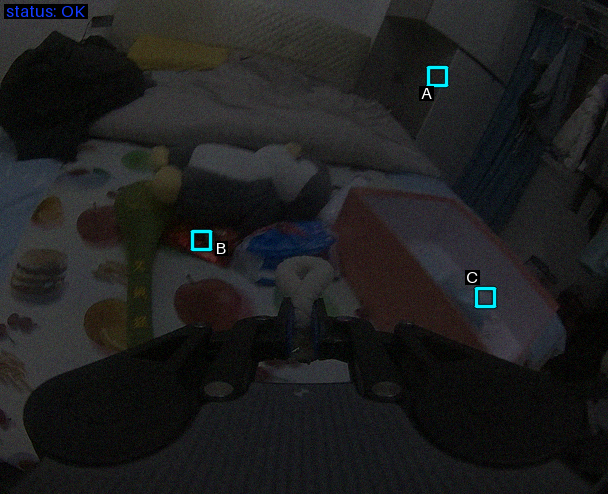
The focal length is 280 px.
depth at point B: 0.396 m
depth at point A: 1.661 m
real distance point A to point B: 2.064 m
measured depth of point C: 0.345 m
